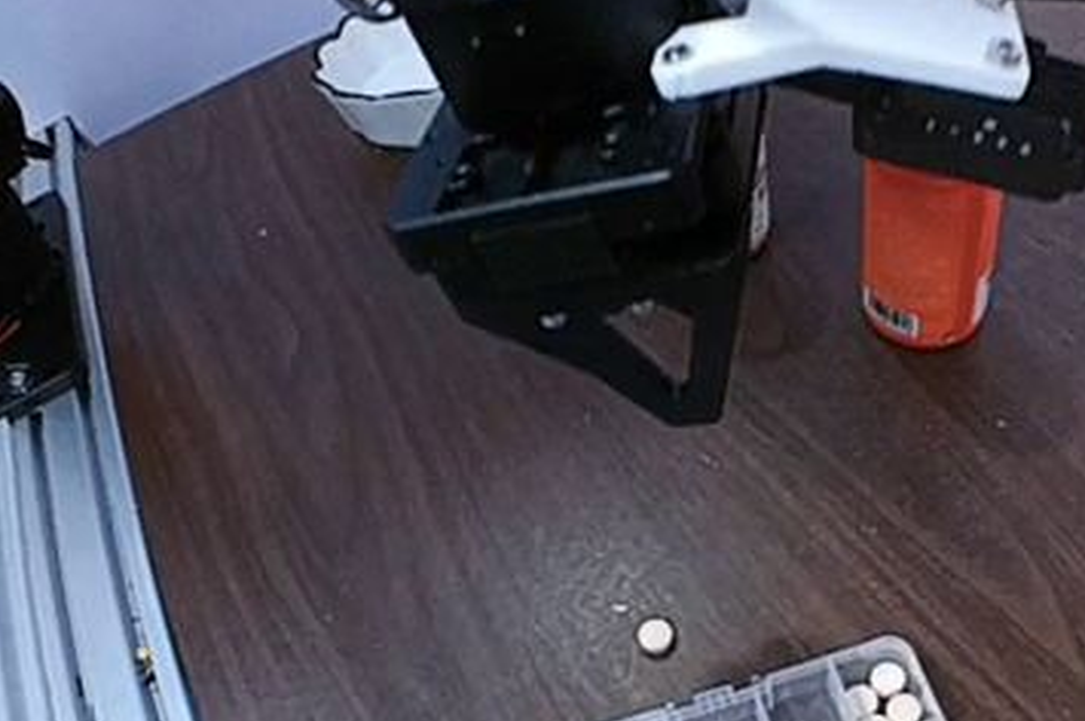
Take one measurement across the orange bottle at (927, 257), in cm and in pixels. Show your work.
Real size ≈ 4.9 cm
Edges: (867, 250), (991, 266)
Size in pixels = √((991 - 867)² + (266 - 250)²) = 125 px
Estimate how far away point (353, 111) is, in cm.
53.1
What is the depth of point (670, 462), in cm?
39.2
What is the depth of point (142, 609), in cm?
37.8
